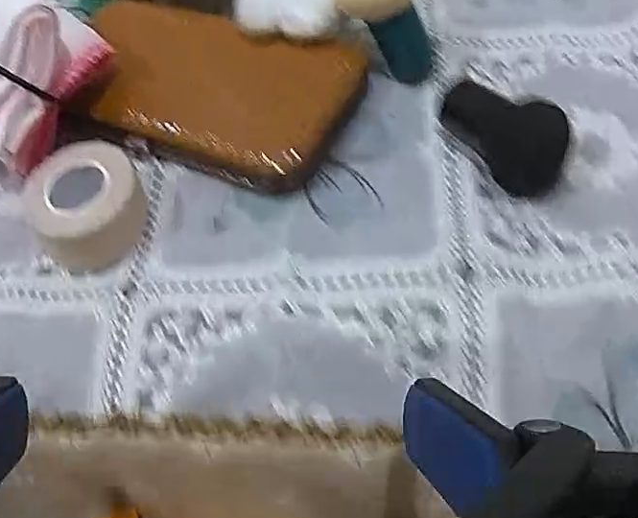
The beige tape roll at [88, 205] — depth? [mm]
about 263 mm
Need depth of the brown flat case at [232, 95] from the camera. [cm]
about 29.0 cm
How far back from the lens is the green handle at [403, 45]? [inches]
about 11.7 in
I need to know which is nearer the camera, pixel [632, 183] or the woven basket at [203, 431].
the woven basket at [203, 431]
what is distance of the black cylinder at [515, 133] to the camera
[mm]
about 258 mm
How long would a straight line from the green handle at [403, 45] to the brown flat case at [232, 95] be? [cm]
about 7.6 cm
